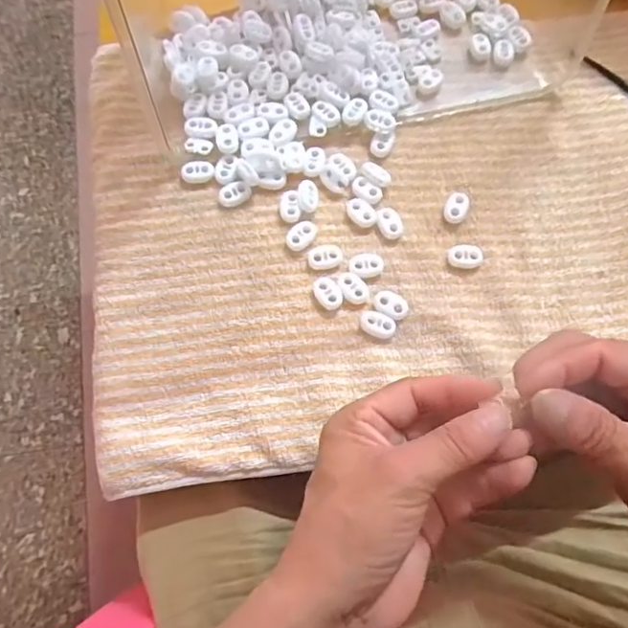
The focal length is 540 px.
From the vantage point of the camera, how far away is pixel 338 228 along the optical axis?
36.2 centimetres

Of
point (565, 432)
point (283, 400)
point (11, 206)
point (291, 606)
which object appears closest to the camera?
point (291, 606)

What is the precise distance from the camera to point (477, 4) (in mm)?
420

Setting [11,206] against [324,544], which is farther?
[11,206]

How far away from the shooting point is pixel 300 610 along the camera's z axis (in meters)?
0.22

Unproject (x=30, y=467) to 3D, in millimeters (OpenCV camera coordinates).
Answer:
(-416, 225, 787)

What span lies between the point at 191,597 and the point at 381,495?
0.17 metres

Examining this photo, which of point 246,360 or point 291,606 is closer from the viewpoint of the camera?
point 291,606

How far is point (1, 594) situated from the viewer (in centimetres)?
73.0

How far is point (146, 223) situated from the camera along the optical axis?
0.36 meters

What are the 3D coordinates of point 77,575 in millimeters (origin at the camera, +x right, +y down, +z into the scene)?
(-325, 359, 736)

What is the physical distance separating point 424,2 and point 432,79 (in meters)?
0.08

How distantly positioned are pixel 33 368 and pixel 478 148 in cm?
74.0

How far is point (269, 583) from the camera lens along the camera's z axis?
0.23 meters

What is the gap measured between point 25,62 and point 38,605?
0.94 m

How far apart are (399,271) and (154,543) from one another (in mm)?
229

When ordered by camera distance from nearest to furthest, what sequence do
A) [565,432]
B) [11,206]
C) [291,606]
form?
[291,606] → [565,432] → [11,206]

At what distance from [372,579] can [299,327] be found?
6.24 inches

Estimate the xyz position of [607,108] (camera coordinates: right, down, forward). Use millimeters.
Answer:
(218, -152, 396)

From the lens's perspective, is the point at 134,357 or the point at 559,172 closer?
the point at 134,357

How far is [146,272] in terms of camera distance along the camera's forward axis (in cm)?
34.9

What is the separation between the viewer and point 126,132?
0.38 m

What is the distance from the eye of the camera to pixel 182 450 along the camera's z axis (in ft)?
1.02
